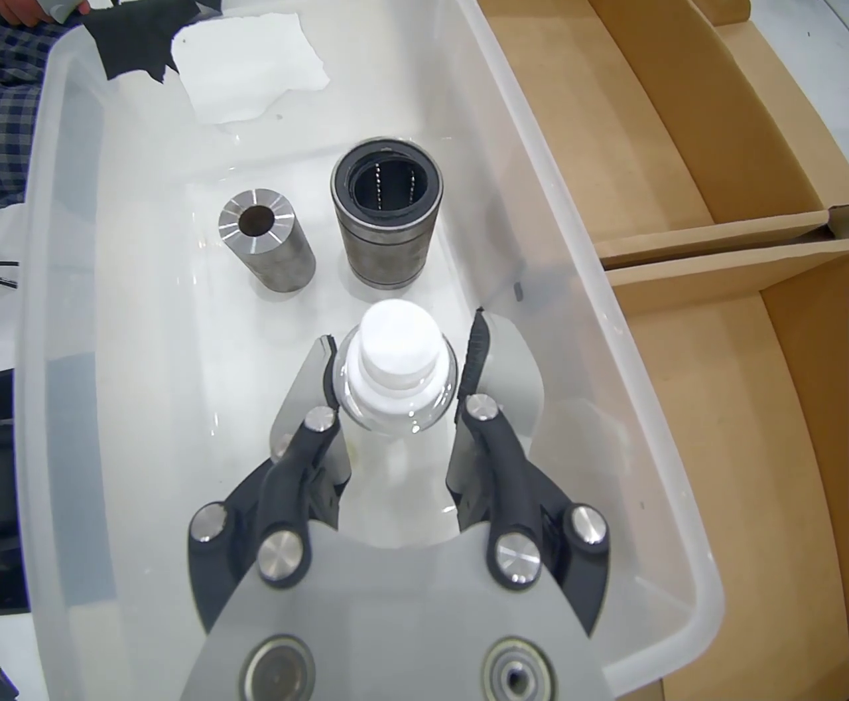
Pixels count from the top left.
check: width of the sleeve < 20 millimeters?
no

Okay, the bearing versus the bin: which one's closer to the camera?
the bearing

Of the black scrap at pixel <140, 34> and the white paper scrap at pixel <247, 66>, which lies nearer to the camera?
the black scrap

